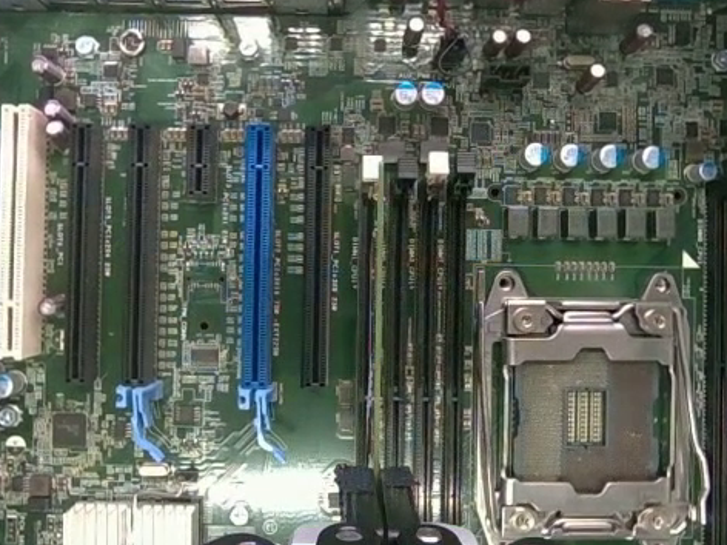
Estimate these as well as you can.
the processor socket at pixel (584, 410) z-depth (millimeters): 216
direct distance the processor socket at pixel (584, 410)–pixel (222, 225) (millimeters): 144
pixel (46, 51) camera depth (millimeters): 212
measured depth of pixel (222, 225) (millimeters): 214
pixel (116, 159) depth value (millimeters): 213
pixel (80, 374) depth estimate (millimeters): 201
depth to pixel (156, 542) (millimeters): 204
